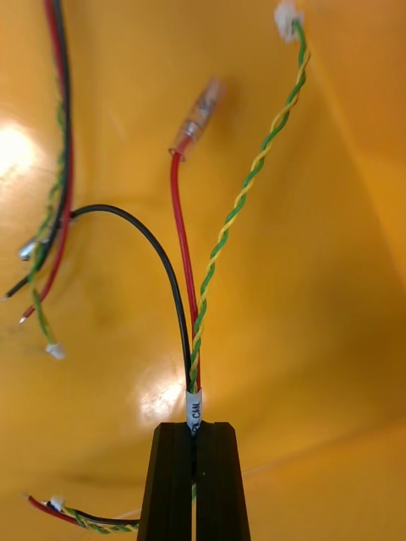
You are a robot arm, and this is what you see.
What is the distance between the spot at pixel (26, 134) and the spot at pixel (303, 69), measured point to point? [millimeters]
83
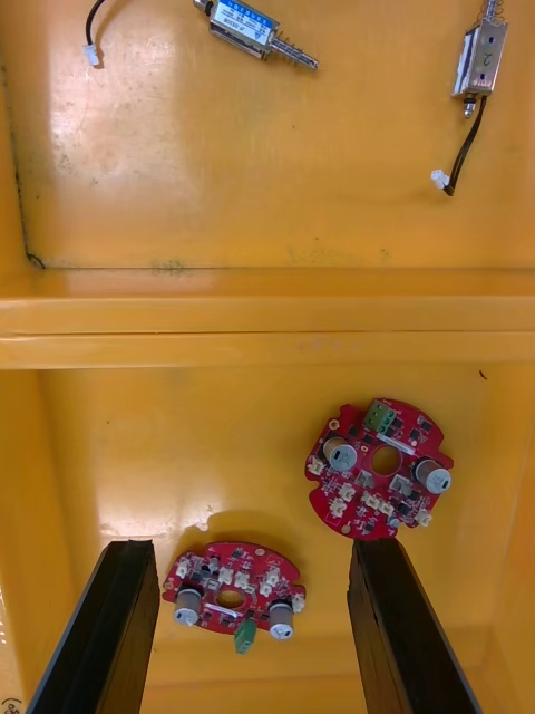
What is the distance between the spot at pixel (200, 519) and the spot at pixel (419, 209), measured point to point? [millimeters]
229
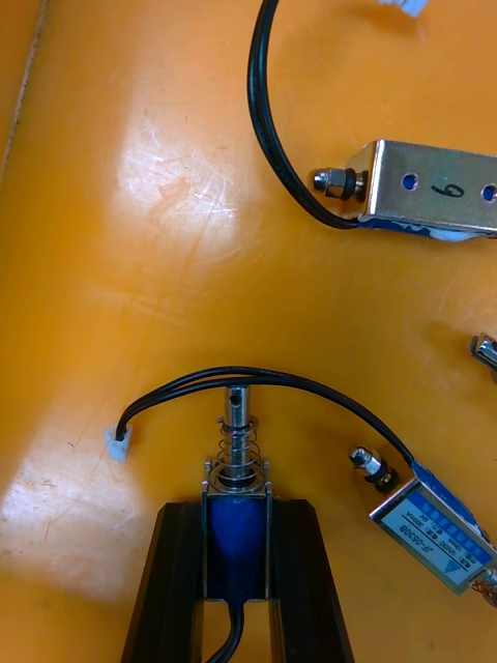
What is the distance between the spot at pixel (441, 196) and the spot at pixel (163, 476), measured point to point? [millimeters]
87
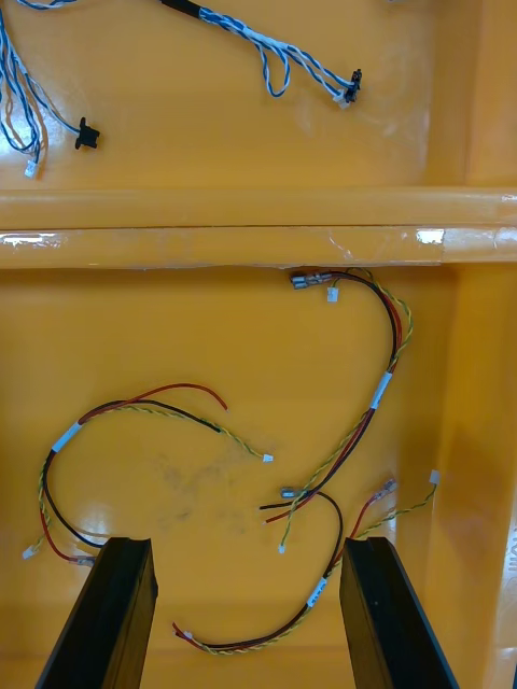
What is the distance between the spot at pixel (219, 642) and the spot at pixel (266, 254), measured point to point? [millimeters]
279
